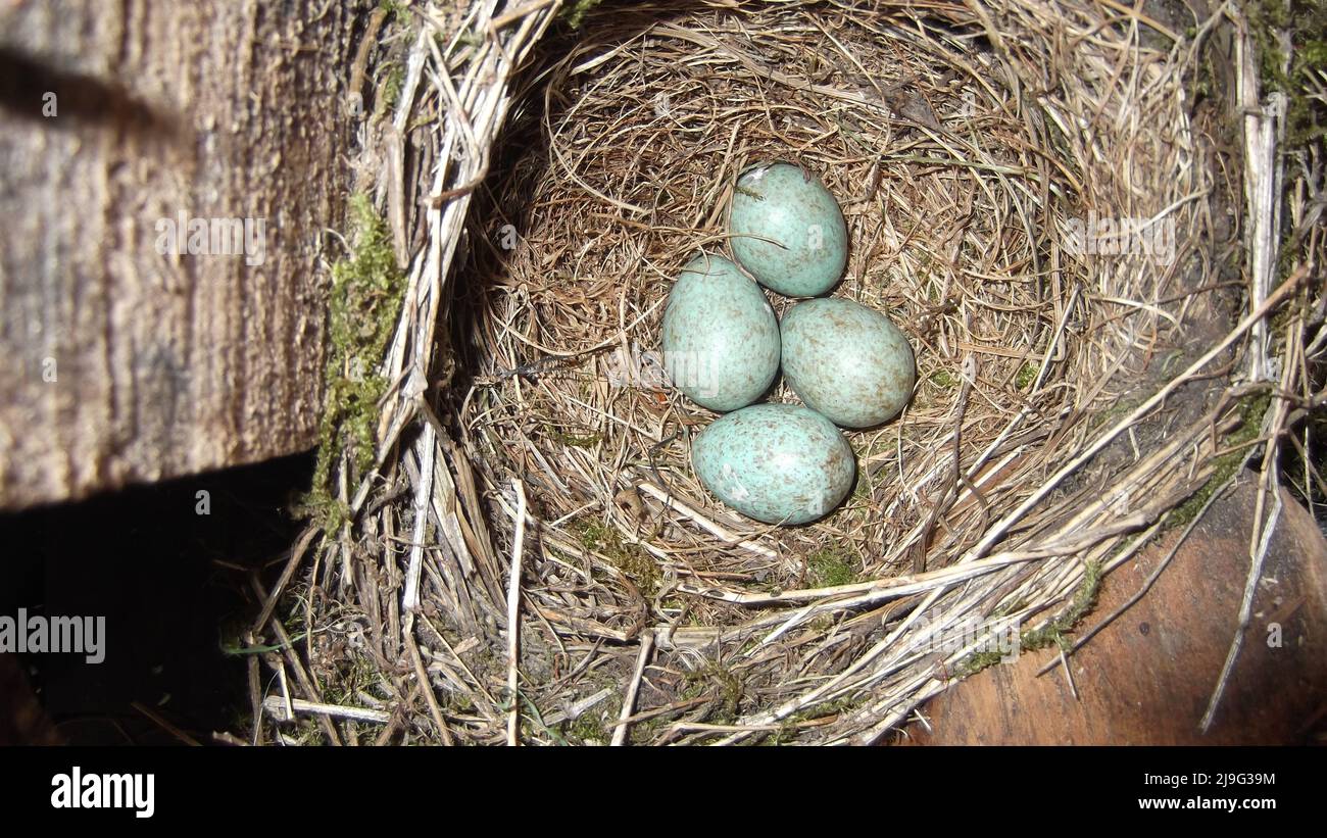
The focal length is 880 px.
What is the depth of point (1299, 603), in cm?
12.9
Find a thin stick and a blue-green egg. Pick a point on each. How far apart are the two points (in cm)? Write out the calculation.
Thin stick: pixel (515, 621), depth ≈ 14.2 cm
Blue-green egg: pixel (775, 463), depth ≈ 16.1 cm
Difference across the image ≈ 5.0 cm
Depth difference = 16.1 - 14.2 = 1.9 cm
Total distance = √(difference across the image² + depth difference²) = √(5.0² + 1.9²) = 5.3 cm
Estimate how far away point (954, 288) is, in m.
0.177
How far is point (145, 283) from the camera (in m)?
0.102
